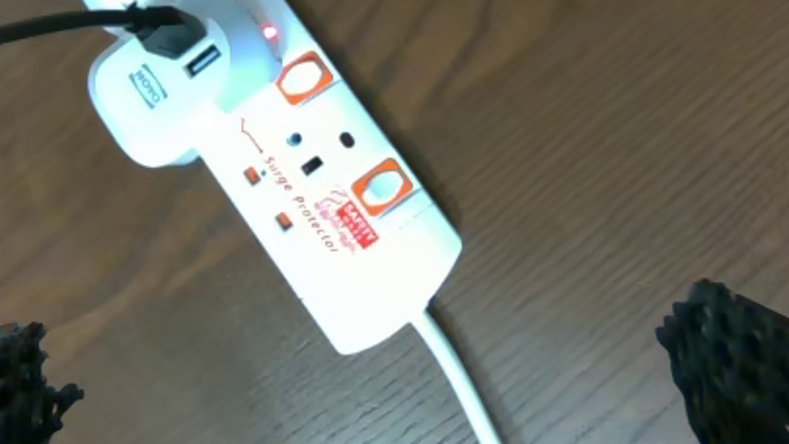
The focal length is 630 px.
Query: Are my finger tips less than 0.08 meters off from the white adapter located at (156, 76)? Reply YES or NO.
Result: NO
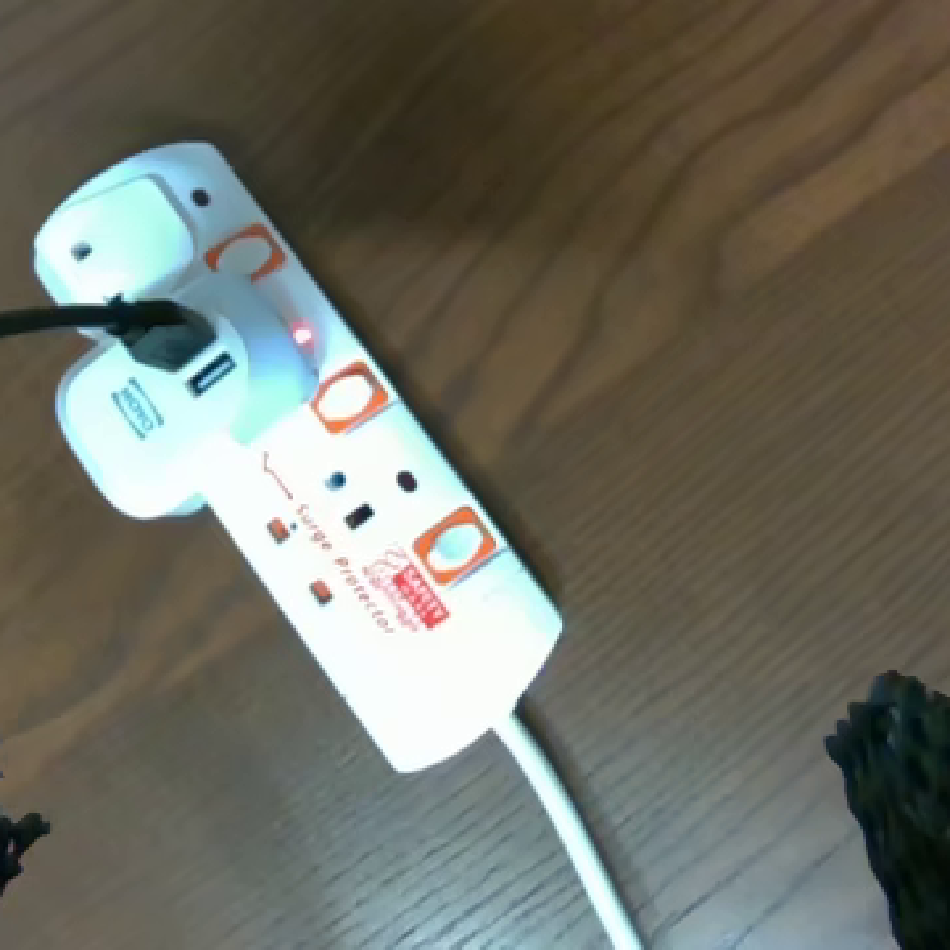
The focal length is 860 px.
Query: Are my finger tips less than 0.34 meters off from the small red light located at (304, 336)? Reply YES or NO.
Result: YES
